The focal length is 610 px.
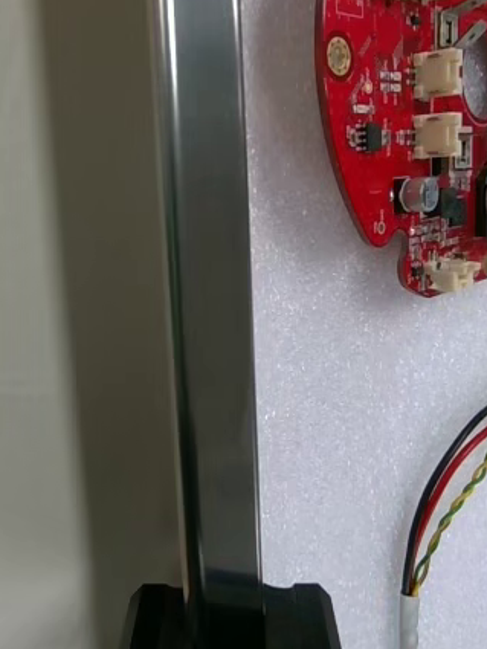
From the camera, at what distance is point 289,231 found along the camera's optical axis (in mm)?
143

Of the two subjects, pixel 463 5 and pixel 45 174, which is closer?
pixel 45 174

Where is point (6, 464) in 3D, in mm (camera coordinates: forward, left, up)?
(101, 40, -24)

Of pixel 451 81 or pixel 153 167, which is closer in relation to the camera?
pixel 153 167

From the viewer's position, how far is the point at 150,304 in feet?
0.369

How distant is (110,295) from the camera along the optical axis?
0.352ft

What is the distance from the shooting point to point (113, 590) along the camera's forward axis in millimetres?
118

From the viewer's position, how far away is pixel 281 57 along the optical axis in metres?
0.133

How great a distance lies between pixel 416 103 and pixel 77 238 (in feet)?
0.306

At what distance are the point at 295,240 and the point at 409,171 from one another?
3.4cm

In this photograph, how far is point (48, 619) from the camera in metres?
0.110

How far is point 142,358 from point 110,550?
38 millimetres

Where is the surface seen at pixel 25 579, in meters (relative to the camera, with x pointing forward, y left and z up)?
(0.106, 0.038, -0.045)

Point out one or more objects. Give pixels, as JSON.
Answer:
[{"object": "circuit board", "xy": [446, 51]}]

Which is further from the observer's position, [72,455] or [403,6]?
[403,6]

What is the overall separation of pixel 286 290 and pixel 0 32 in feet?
0.269

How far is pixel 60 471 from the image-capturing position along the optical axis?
0.107 metres

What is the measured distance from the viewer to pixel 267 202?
137 millimetres
